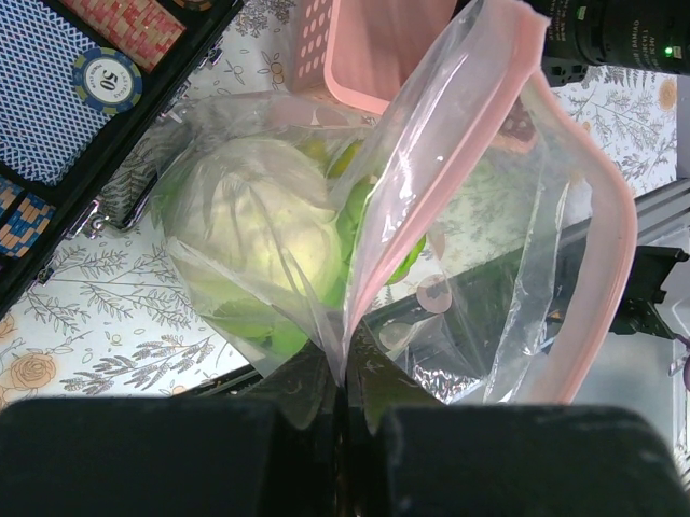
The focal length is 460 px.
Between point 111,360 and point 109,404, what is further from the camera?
point 111,360

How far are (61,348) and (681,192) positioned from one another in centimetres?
79.6

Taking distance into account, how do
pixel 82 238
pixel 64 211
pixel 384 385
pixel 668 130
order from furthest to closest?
pixel 668 130 → pixel 82 238 → pixel 64 211 → pixel 384 385

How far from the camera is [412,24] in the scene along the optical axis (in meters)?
0.420

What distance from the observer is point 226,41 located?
351 mm

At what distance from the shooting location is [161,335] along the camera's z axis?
36.3 cm

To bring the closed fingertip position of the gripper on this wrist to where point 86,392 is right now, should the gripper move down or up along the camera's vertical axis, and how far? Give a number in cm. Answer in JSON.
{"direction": "down", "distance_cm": 8.0}

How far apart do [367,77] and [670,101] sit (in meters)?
0.480

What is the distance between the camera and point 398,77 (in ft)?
1.381

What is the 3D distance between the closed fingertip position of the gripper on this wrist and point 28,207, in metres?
0.231

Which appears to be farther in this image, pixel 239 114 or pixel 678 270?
pixel 678 270

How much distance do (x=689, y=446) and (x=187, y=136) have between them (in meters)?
0.988

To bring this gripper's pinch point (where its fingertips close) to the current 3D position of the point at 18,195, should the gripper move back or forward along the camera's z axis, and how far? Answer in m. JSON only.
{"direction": "forward", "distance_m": 0.132}

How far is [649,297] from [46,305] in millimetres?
506

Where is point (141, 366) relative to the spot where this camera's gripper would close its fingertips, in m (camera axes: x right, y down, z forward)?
(-0.158, 0.064, 0.211)

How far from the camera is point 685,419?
798 mm

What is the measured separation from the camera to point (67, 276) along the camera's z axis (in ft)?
1.072

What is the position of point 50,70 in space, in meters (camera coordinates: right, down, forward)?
(-0.179, -0.114, 0.282)

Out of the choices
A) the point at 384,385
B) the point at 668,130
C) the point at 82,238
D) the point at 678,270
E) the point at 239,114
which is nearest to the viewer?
the point at 384,385

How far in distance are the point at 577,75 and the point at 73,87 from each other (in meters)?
0.352

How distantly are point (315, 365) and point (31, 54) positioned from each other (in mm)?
293

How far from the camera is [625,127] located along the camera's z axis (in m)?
0.588

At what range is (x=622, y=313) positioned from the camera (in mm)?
460

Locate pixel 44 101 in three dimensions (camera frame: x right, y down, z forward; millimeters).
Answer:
(-183, -95, 283)

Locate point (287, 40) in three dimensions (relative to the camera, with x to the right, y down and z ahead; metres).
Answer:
(-0.046, -0.175, 0.372)

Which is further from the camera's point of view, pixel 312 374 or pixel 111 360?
pixel 111 360

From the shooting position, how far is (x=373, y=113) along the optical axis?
13.04 inches
